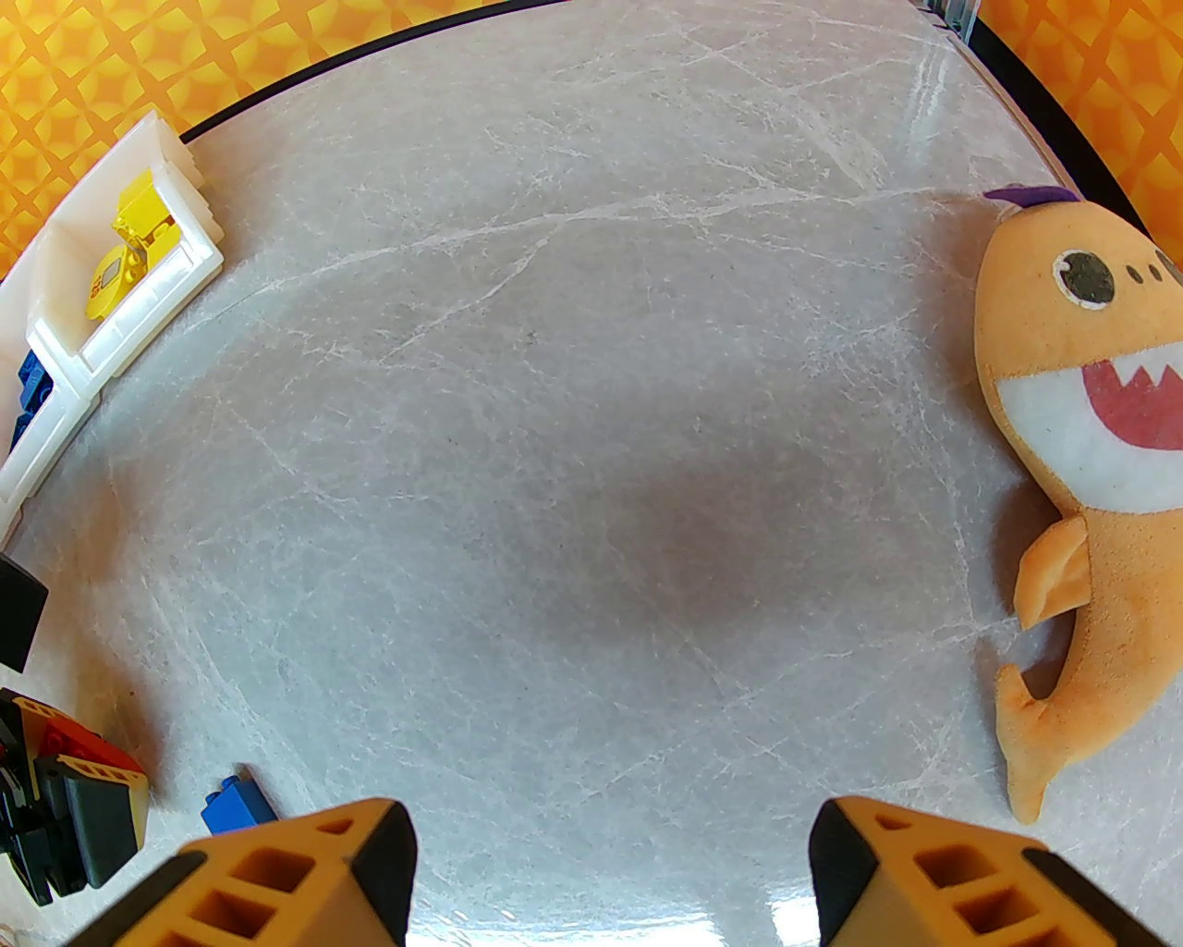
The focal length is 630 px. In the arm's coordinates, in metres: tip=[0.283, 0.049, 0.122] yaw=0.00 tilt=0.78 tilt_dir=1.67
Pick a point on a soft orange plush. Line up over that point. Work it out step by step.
Soft orange plush: pixel (1082, 444)
Where the gripper would land: (640, 748)
Offset right in the picture ≈ 0.150 m
Offset up in the picture ≈ 0.083 m
Picture right, in the arm's axes = (cos(yaw), sin(yaw)) = (cos(0.00), sin(0.00)) = (1.000, 0.000)
Picture up, in the arm's axes = (-sin(yaw), cos(yaw)) = (0.000, 1.000)
Move = offset right · picture right + offset up · picture up = 0.150 · (1.000, 0.000) + 0.083 · (0.000, 1.000) = (0.150, 0.083) m
New position = tip + move = (0.283, 0.049) + (0.150, 0.083) = (0.433, 0.132) m
Length of the move = √(0.150² + 0.083²) = 0.171 m
Lined up to begin with (within 0.02 m)? 0.171 ≥ 0.02, so no
